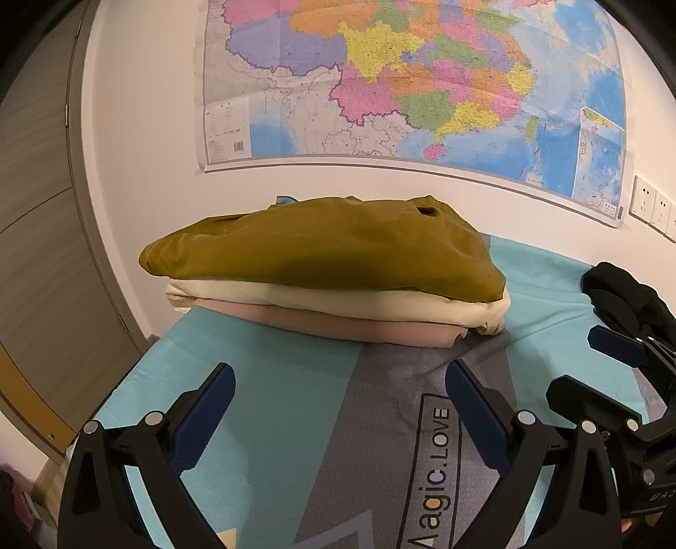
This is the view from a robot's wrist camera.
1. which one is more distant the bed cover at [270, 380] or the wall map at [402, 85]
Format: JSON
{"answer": "wall map"}
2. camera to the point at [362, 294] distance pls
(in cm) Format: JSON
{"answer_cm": 23.3}
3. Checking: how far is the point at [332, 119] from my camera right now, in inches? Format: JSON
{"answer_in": 15.3}
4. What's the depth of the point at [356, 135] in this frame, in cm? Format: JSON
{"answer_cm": 39.6}
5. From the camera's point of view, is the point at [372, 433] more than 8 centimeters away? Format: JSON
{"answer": true}
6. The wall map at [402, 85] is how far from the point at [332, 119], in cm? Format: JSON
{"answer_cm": 14.0}
